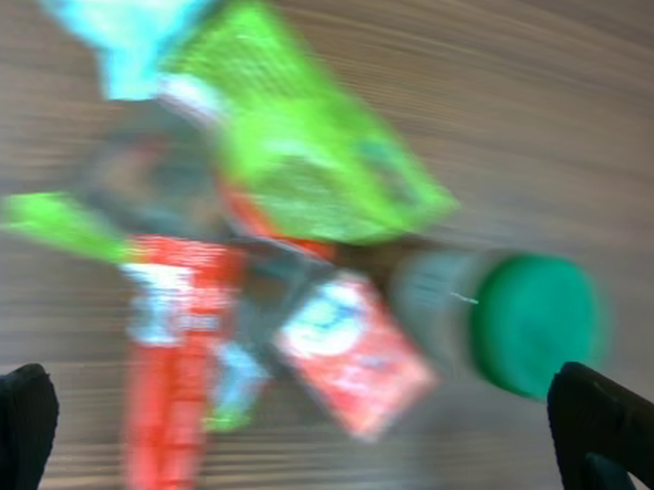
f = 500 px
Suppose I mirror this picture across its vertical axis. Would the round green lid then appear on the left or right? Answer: left
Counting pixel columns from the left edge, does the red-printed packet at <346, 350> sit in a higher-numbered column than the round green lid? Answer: no
